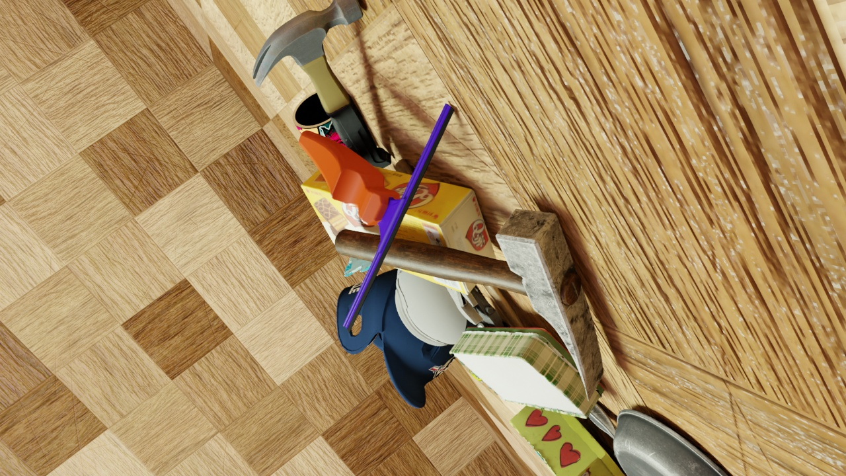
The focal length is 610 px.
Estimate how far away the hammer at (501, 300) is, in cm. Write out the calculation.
Edges: (436, 165), (547, 328)
Actual size across the line of sight: about 26.0 cm
Size in the image = sqrt((547 - 436)^2 + (328 - 165)^2) = 197 px
Distance = focal length * actual size / size in the image = 610 * 26.0 / 197 = 80.5 cm
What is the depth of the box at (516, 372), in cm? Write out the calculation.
Edges: (473, 327), (584, 418)
Actual size across the line of sight: about 18.0 cm
Size in the image = sqrt((584 - 473)^2 + (418 - 327)^2) = 144 px
Distance = focal length * actual size / size in the image = 610 * 18.0 / 144 = 76.2 cm
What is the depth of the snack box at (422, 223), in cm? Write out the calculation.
Edges: (312, 174), (494, 257)
Actual size across the line of sight: about 23.5 cm
Size in the image = sqrt((494 - 312)^2 + (257 - 174)^2) = 200 px
Distance = focal length * actual size / size in the image = 610 * 23.5 / 200 = 71.7 cm
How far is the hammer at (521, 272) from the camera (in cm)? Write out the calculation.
Edges: (339, 231), (599, 384)
Actual size across the line of sight: about 31.2 cm
Size in the image = sqrt((599 - 339)^2 + (384 - 231)^2) = 302 px
Distance = focal length * actual size / size in the image = 610 * 31.2 / 302 = 63.0 cm
